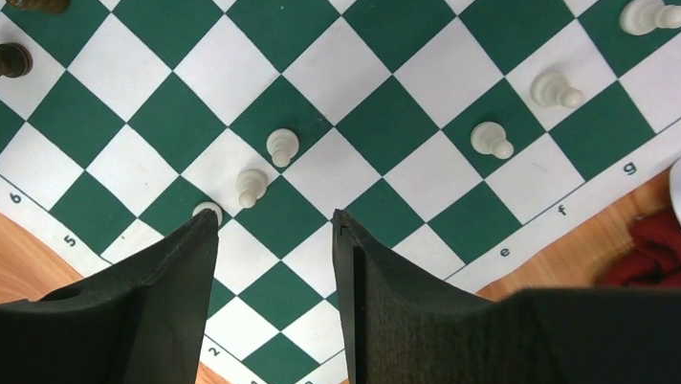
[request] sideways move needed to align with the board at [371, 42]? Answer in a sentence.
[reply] For the fingers to line up with the board at [371, 42], the hand should shift 4.2 cm to the right.
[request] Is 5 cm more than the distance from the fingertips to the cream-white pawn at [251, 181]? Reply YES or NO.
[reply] NO
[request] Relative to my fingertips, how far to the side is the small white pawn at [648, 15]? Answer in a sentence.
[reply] The left-right offset of the small white pawn at [648, 15] with respect to the end effector is 15.6 cm to the right.
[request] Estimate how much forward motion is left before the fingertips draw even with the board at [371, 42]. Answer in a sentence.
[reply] Along the gripper's pointing direction, the board at [371, 42] lies ahead of the fingertips by 8.2 cm.
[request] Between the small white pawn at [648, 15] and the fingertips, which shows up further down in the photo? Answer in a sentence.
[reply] The fingertips are further down in the photo.
